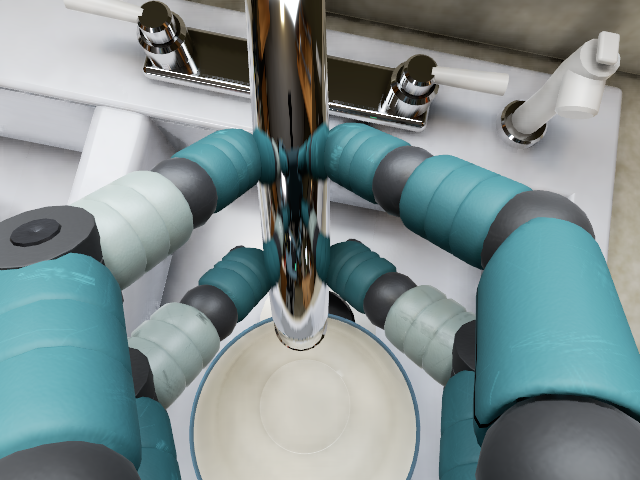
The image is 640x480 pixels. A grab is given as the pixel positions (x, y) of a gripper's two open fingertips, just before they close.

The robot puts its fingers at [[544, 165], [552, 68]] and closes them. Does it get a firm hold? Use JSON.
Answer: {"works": false, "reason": "finger_hits_object"}

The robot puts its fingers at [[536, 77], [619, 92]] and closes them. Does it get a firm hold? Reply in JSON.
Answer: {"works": true}

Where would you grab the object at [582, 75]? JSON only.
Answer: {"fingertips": [[526, 56], [627, 110]]}

